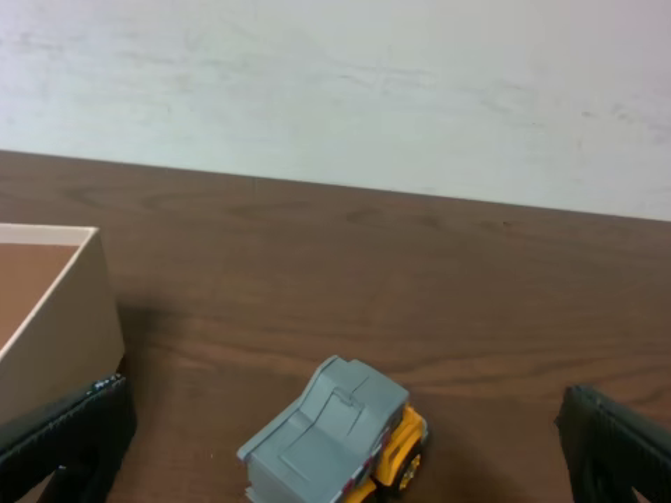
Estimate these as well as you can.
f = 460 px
point (414, 91) depth estimate: 546 millimetres
depth at point (111, 60): 551 millimetres
point (667, 278) depth (from camera): 480 millimetres
point (327, 118) observed depth: 569 millimetres
point (111, 60) distance from point (667, 278): 687 millimetres
point (646, 176) / point (414, 91) distance: 327 millimetres
